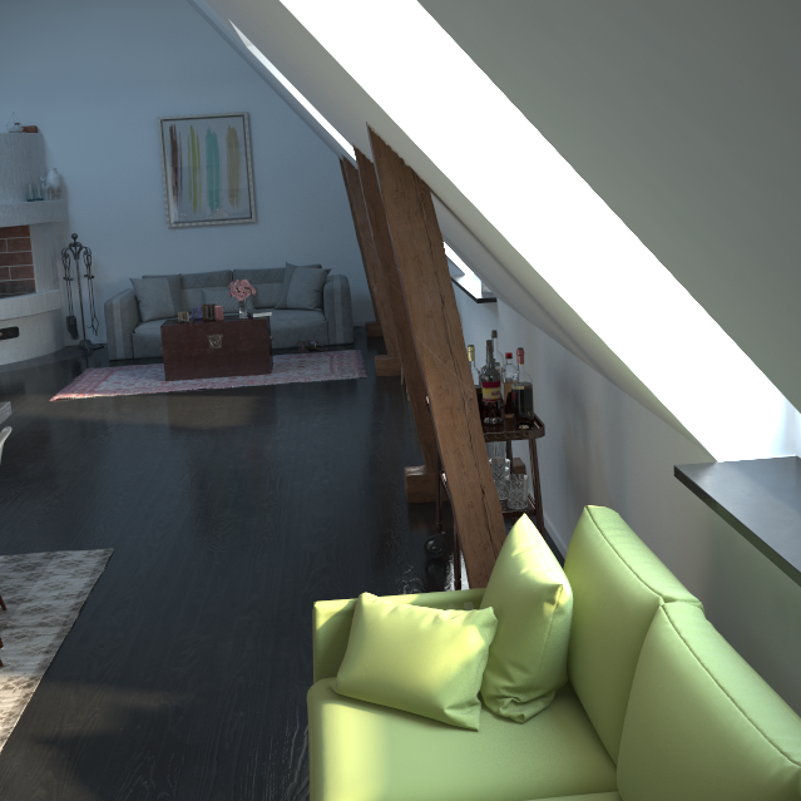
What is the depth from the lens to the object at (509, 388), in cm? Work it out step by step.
Edge pixels: (509, 351), (510, 414)
Real size across the view ≈ 25.2 cm
Size in pixels = √((510 − 509)² + (414 − 351)²) = 63 px
Focal length ≈ 1110 px
Depth = focal length × real size ÷ size in pixels = 1110 × 25.2 ÷ 63 = 444.0 cm
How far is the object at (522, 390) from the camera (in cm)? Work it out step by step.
Edge pixels: (521, 347), (525, 424)
Real size across the view ≈ 29.5 cm
Size in pixels = √((525 − 521)² + (424 − 347)²) = 77 px
Depth = focal length × real size ÷ size in pixels = 1110 × 29.5 ÷ 77 = 425.3 cm
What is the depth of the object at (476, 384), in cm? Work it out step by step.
Edge pixels: (469, 344), (482, 418)
Real size across the view ≈ 29.8 cm
Size in pixels = √((482 − 469)² + (418 − 344)²) = 75 px
Depth = focal length × real size ÷ size in pixels = 1110 × 29.8 ÷ 75 = 441.0 cm
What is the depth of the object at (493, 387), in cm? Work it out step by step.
Edge pixels: (491, 339), (492, 425)
Real size across the view ≈ 33.8 cm
Size in pixels = √((492 − 491)² + (425 − 339)²) = 86 px
Depth = focal length × real size ÷ size in pixels = 1110 × 33.8 ÷ 86 = 436.3 cm
